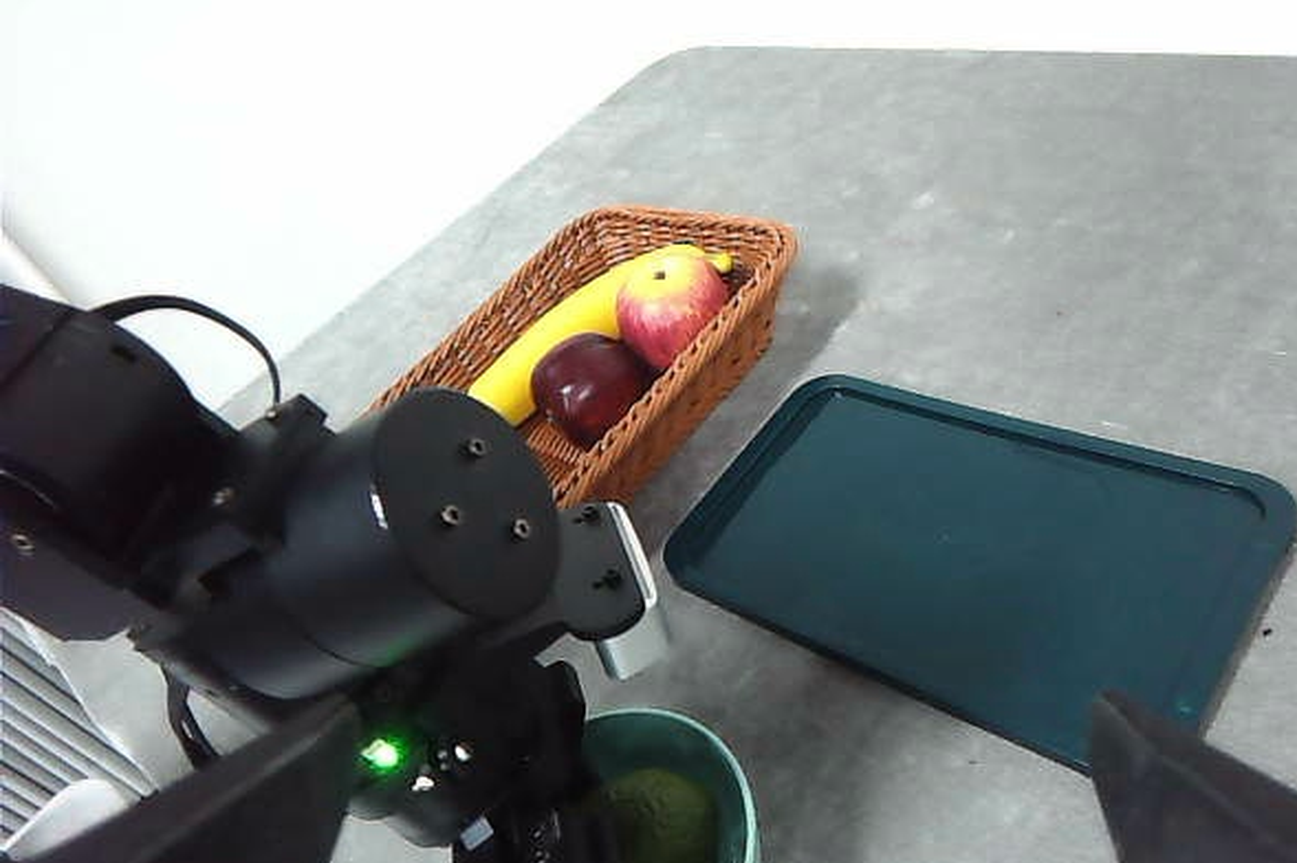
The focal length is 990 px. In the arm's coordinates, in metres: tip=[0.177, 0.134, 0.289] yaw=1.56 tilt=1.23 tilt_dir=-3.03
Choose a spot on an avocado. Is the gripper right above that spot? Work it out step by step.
Avocado: at (659, 826)
Going straight down, the gripper lands: below the picture
Error right in the picture ≈ -0.100 m
Error up in the picture ≈ 0.119 m
Picture right, in the arm's axes = (cos(yaw), sin(yaw)) = (cos(1.56), sin(1.56)) = (0.011, 1.000)
Picture up, in the arm's axes = (-sin(yaw), cos(yaw)) = (-1.000, 0.011)
Move = error right × picture right + error up × picture up = -0.100 × (0.011, 1.000) + 0.119 × (-1.000, 0.011) = (-0.120, -0.099) m
Goal = tip + move = (0.177, 0.134) + (-0.120, -0.099) = (0.057, 0.035) m
Distance to move = √((-0.120)² + (-0.099)²) = 0.156 m
Lined up (within 0.02 m)? 0.156 ≥ 0.02, so no
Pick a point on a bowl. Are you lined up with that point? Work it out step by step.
Bowl: at (740, 853)
Going straight down, the gripper lands: below the picture
Error right in the picture ≈ -0.077 m
Error up in the picture ≈ 0.116 m
Picture right, in the arm's axes = (cos(yaw), sin(yaw)) = (cos(1.56), sin(1.56)) = (0.011, 1.000)
Picture up, in the arm's axes = (-sin(yaw), cos(yaw)) = (-1.000, 0.011)
Move = error right × picture right + error up × picture up = -0.077 × (0.011, 1.000) + 0.116 × (-1.000, 0.011) = (-0.117, -0.076) m
Goal = tip + move = (0.177, 0.134) + (-0.117, -0.076) = (0.060, 0.058) m
Distance to move = √((-0.117)² + (-0.076)²) = 0.140 m
Lined up (within 0.02 m)? 0.140 ≥ 0.02, so no
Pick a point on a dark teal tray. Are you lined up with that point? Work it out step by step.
Dark teal tray: at (992, 558)
Going straight down, the gripper lands: below the picture
Error right in the picture ≈ 0.041 m
Error up in the picture ≈ 0.252 m
Picture right, in the arm's axes = (cos(yaw), sin(yaw)) = (cos(1.56), sin(1.56)) = (0.011, 1.000)
Picture up, in the arm's axes = (-sin(yaw), cos(yaw)) = (-1.000, 0.011)
Move = error right × picture right + error up × picture up = 0.041 × (0.011, 1.000) + 0.252 × (-1.000, 0.011) = (-0.252, 0.044) m
Goal = tip + move = (0.177, 0.134) + (-0.252, 0.044) = (-0.075, 0.178) m
Distance to move = √((-0.252)² + 0.044²) = 0.256 m
Lined up (within 0.02 m)? 0.256 ≥ 0.02, so no
